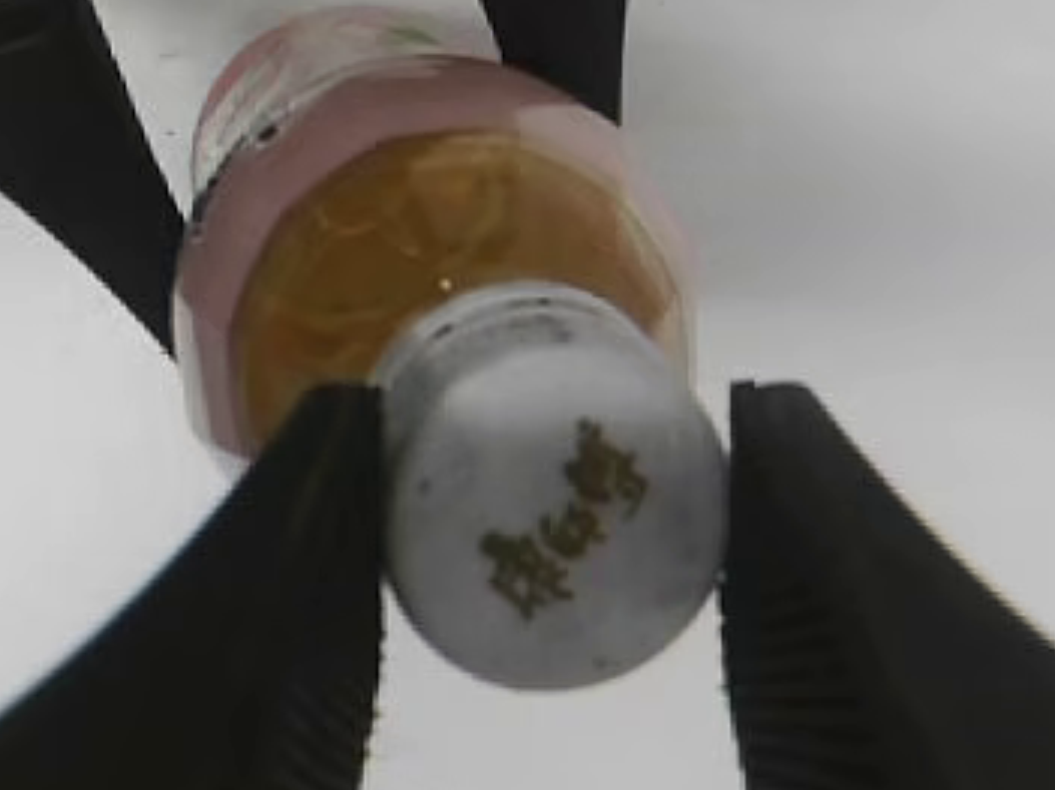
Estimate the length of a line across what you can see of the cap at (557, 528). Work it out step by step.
Real span ≈ 3.3 cm
Opposite edges: (544, 282), (566, 687)
Apparent span = √((566 − 544)² + (687 − 282)²) = 406 px
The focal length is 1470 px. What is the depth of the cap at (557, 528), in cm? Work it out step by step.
Distance from the camera = focal length × real span ÷ apparent span = 1470 × 3.3 ÷ 406 = 11.9 cm
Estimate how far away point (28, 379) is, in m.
0.321
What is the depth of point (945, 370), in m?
0.372
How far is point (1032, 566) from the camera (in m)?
0.387
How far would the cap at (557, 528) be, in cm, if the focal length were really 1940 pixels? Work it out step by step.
Distance from the camera = focal length × real span ÷ apparent span = 1940 × 3.3 ÷ 406 = 15.8 cm
